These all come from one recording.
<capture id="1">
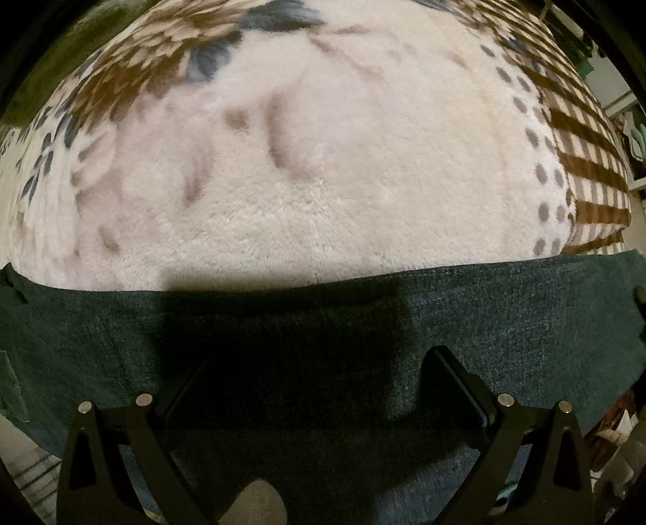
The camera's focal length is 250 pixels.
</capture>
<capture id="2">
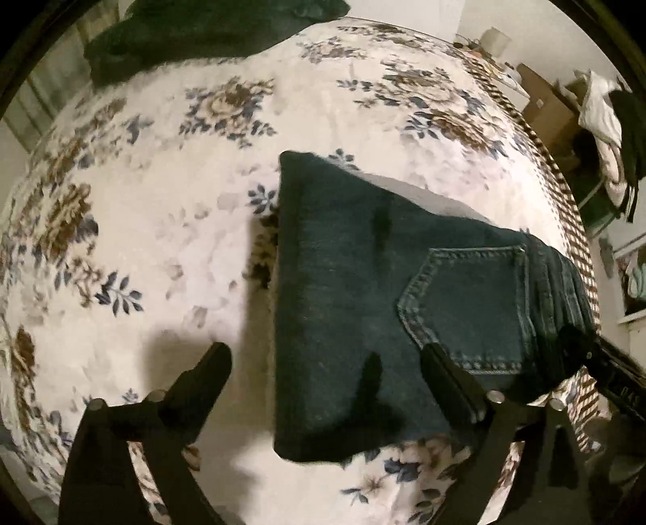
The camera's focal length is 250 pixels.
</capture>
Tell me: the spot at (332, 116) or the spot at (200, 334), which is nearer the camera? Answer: The spot at (200, 334)
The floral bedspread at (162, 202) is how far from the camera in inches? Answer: 9.6 inches
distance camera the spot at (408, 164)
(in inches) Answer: 11.4 inches
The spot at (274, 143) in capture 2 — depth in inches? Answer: 10.9 inches
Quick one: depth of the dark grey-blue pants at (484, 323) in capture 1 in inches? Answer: 3.6 inches
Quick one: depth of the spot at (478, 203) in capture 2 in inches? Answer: 11.4 inches
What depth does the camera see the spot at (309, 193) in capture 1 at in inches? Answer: 3.2 inches
